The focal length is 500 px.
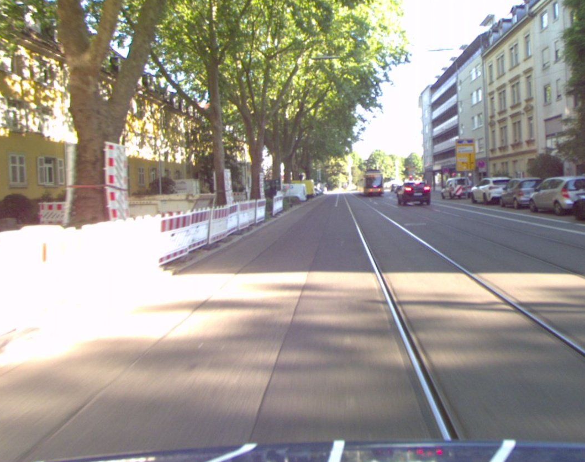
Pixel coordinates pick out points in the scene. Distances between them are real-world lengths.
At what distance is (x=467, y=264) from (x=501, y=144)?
4135 centimetres

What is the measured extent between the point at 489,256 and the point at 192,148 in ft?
171

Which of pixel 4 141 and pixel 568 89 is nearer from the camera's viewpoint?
pixel 4 141

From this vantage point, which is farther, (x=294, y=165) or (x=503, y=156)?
(x=294, y=165)

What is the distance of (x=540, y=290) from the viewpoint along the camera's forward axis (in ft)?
24.8

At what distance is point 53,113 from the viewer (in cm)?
3114

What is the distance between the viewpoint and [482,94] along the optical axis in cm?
5128

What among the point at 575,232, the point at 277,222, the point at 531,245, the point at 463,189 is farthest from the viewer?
the point at 463,189

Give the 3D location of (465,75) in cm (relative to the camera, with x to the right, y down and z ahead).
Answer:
(2132, -1876, 5788)

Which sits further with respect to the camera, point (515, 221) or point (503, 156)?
point (503, 156)

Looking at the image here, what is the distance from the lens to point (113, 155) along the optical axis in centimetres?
1221

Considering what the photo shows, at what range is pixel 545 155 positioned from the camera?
36.2 meters

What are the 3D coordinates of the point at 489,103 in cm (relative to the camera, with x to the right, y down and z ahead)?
(2067, -1317, 4947)

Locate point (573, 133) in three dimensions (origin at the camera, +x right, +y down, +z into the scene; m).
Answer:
(17.38, -5.98, 28.94)

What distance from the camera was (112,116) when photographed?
12.5m

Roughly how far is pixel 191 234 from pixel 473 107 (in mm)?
50845

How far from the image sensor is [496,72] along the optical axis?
1833 inches

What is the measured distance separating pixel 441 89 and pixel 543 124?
129 feet

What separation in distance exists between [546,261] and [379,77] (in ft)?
129

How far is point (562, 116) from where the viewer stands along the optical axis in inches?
1289

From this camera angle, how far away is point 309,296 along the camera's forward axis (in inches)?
304

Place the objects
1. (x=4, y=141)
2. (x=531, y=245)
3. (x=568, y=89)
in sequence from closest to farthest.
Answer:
(x=531, y=245)
(x=4, y=141)
(x=568, y=89)

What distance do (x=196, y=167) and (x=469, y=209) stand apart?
40.2m
